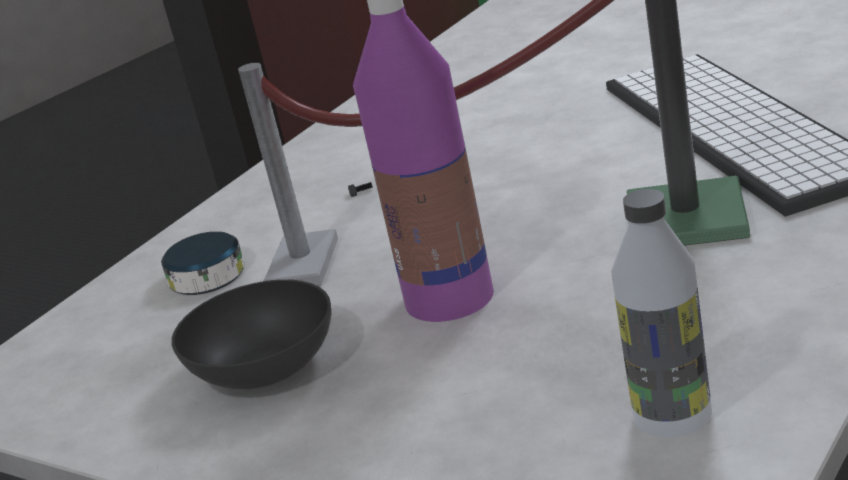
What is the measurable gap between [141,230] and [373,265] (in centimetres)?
223.5

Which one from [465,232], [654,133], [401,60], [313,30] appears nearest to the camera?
[401,60]

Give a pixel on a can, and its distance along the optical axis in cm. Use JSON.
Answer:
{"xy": [203, 263], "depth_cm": 137.1}

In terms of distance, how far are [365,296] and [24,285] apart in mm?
2232

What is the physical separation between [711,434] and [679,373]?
60 mm

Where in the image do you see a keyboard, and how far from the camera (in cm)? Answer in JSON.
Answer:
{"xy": [751, 136], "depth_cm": 142.4}

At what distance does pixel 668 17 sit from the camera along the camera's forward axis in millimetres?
1212

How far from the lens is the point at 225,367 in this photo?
114.2 centimetres

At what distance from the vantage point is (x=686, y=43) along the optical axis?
5.776 feet

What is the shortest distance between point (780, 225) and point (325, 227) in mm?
498

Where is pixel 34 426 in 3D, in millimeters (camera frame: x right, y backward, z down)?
(-361, -1214, 173)

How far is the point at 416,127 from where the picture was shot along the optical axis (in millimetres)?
1148

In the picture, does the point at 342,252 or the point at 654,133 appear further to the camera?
the point at 654,133

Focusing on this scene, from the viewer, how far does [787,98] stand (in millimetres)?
1536

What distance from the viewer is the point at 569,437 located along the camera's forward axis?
1039 mm

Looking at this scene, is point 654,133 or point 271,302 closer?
point 271,302

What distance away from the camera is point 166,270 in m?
1.386

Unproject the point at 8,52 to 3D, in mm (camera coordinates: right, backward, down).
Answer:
(-1440, -4541, -650)

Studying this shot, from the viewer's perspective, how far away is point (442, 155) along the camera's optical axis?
1167 mm
